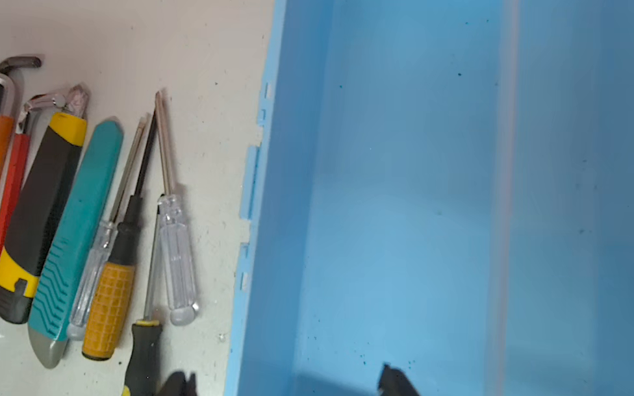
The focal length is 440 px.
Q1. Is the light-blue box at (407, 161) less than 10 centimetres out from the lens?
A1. Nope.

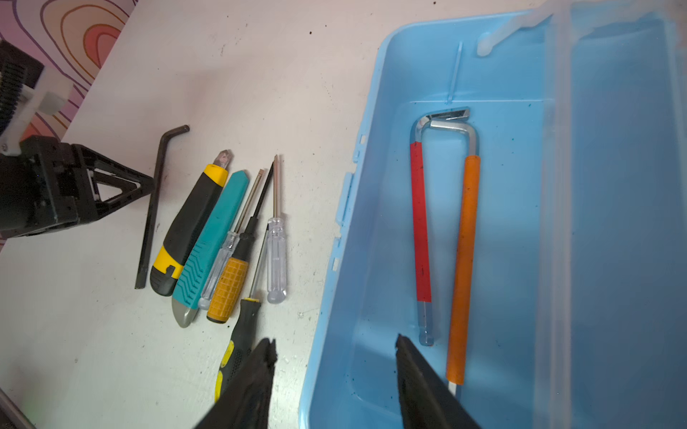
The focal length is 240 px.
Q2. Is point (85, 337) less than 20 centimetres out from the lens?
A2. Nope.

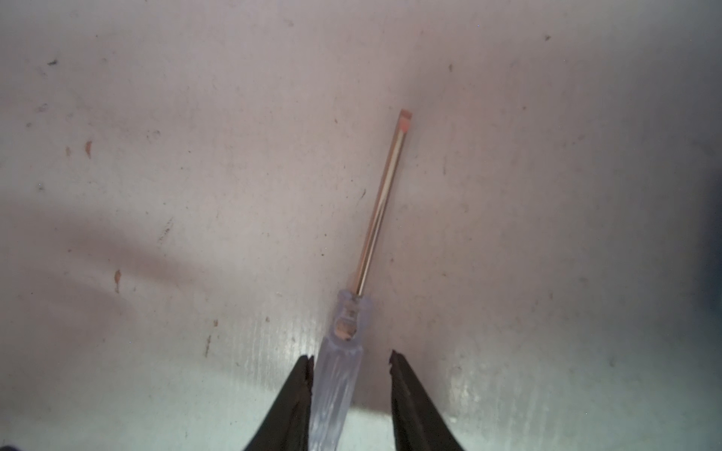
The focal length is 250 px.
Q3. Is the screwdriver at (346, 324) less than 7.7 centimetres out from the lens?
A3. Nope.

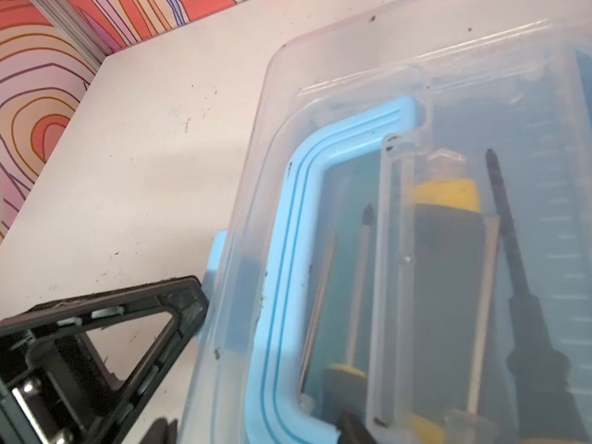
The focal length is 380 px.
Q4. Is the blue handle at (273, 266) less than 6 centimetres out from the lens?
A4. Nope.

